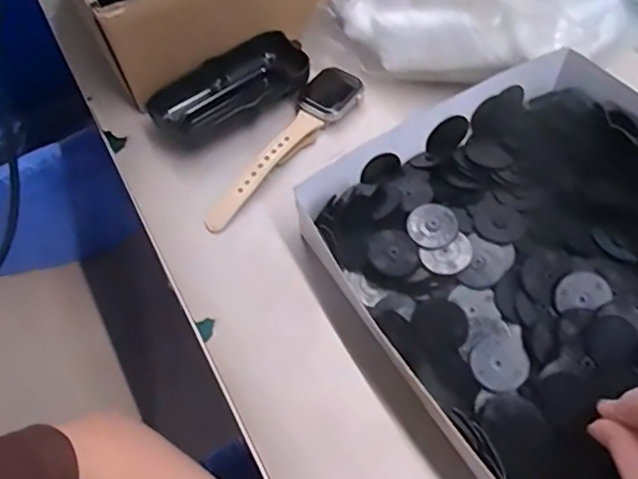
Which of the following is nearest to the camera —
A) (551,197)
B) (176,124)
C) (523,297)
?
(523,297)

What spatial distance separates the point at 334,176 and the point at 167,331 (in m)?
0.56

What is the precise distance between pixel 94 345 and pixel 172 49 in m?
0.52

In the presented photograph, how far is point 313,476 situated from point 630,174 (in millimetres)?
241

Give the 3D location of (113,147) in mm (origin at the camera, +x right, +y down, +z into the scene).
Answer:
(-141, -64, 378)

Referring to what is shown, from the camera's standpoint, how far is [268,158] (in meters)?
0.35

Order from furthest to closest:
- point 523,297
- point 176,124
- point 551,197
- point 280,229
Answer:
1. point 176,124
2. point 280,229
3. point 551,197
4. point 523,297

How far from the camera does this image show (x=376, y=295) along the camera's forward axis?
294 millimetres

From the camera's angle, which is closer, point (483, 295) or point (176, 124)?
point (483, 295)

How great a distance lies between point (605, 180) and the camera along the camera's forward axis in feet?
1.03

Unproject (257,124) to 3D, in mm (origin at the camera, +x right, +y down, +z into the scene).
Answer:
(-42, -79, 380)

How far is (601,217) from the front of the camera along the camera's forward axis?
11.75 inches

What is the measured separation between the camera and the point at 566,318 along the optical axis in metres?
0.27

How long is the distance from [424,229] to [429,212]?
11 millimetres

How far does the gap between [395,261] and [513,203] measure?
0.08 m

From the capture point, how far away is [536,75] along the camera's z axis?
351mm

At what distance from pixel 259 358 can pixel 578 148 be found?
224 mm

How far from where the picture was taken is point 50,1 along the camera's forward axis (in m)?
0.47

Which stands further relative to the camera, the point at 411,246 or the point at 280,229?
the point at 280,229

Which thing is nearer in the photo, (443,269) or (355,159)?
(443,269)

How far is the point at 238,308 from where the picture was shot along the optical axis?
0.31 metres

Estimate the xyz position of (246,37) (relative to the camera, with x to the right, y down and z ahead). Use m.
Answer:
(-0.051, -0.141, 0.384)

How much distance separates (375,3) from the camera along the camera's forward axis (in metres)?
0.37
